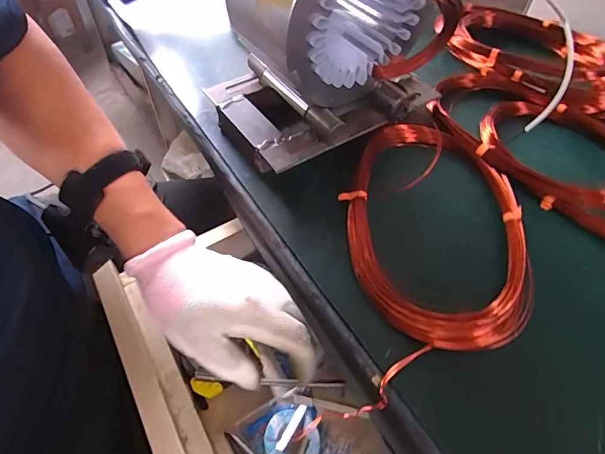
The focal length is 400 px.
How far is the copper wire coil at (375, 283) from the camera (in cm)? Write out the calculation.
Edges: (434, 128), (434, 347)
Physical size ≈ 17.8 cm
Size in pixels = 347 - 128 = 219 px
Depth = focal length * physical size / size in pixels = 400 * 17.8 / 219 = 32.5 cm
